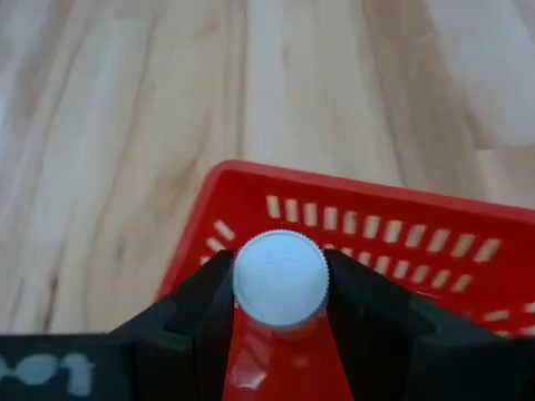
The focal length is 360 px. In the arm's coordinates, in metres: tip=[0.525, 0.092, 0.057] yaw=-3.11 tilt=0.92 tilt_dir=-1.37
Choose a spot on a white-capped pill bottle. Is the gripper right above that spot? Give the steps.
White-capped pill bottle: pixel (280, 276)
Spot straight below the gripper: (283, 267)
Gap right in the image ≈ 0.001 m
Gap up in the image ≈ -0.007 m
Image right, in the arm's axes = (cos(yaw), sin(yaw)) = (cos(-3.11), sin(-3.11)) = (-1.000, -0.032)
Image up, in the arm's axes = (-sin(yaw), cos(yaw)) = (0.032, -1.000)
Move = gap right × image right + gap up × image up = 0.001 × (-1.000, -0.032) + (-0.007) × (0.032, -1.000) = (-0.001, 0.007) m
Target = tip + move = (0.525, 0.092) + (-0.001, 0.007) = (0.524, 0.099) m
Length of the move = √((-0.001)² + 0.007²) = 0.007 m
Lined up (within 0.02 m)? 0.007 < 0.02, so yes
